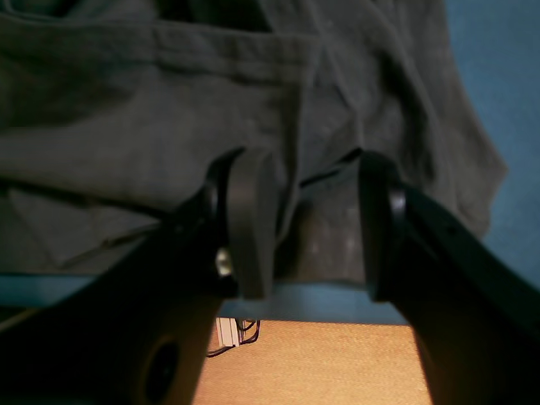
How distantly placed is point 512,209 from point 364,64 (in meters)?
0.09

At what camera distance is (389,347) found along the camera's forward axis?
0.94m

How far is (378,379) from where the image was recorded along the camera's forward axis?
3.159 ft

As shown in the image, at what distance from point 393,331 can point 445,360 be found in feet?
3.15

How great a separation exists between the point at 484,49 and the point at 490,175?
54 millimetres

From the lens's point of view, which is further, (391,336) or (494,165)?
(391,336)

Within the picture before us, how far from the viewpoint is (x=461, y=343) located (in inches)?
2.46

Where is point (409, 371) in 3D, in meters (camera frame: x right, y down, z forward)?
(0.386, 0.467, 0.935)

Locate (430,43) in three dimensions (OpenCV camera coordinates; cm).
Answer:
(6.8, -6.7, 14.0)

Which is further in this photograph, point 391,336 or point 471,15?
point 391,336

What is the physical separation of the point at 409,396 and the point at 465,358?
1086 mm

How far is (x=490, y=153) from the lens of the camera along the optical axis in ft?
0.46

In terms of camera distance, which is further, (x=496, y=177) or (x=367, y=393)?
(x=367, y=393)

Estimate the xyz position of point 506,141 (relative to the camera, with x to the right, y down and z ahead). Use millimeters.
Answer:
(104, -27, 141)

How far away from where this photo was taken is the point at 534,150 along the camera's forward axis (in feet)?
0.46

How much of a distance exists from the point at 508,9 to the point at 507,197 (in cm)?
7.9

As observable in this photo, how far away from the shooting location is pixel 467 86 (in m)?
0.14

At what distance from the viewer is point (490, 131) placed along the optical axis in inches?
5.59

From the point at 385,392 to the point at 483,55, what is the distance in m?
1.05

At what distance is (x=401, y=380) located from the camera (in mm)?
947

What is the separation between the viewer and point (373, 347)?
3.109ft
